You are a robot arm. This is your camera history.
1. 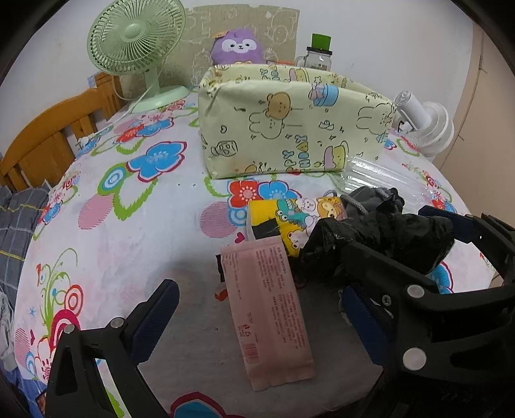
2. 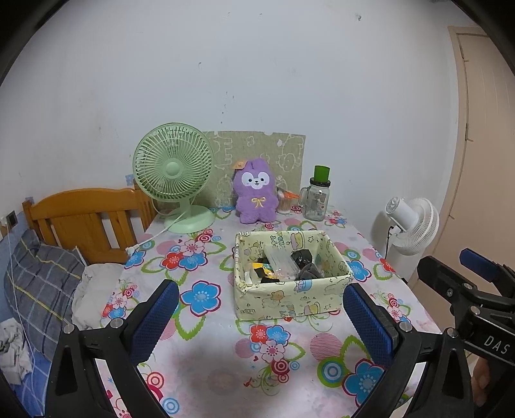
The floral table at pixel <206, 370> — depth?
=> 9.3 inches
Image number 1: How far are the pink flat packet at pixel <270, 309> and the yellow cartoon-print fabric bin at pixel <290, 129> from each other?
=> 5.5 inches
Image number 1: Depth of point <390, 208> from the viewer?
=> 4.4 inches
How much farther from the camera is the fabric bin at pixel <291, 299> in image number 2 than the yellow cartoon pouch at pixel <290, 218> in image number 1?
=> 6.3 inches
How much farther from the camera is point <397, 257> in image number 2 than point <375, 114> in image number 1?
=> 36.6 inches
